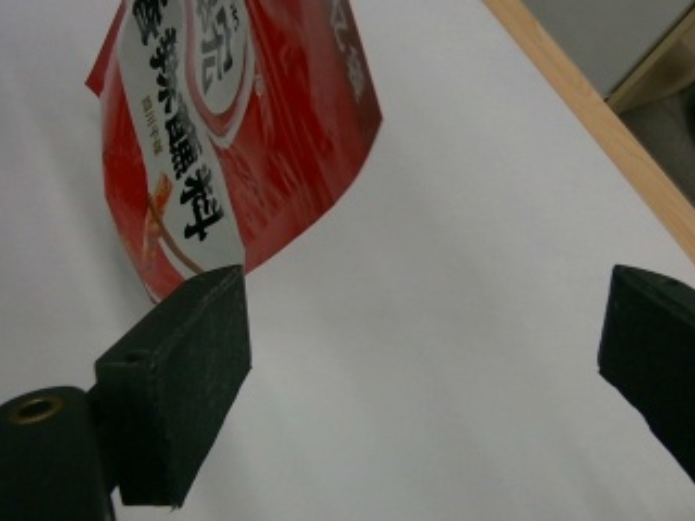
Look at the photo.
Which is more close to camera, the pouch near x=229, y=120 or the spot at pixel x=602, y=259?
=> The pouch near x=229, y=120.
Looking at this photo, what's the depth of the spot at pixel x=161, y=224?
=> 205 mm.
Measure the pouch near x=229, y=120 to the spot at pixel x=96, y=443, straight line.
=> 131 mm.
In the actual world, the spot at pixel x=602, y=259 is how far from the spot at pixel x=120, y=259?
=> 325 mm.
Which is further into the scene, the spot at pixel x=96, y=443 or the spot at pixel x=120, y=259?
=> The spot at pixel x=120, y=259.
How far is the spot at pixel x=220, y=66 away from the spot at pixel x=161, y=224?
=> 73 mm.
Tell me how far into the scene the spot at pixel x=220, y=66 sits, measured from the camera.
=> 166 mm.
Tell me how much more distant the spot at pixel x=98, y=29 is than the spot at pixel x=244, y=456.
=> 91 mm.
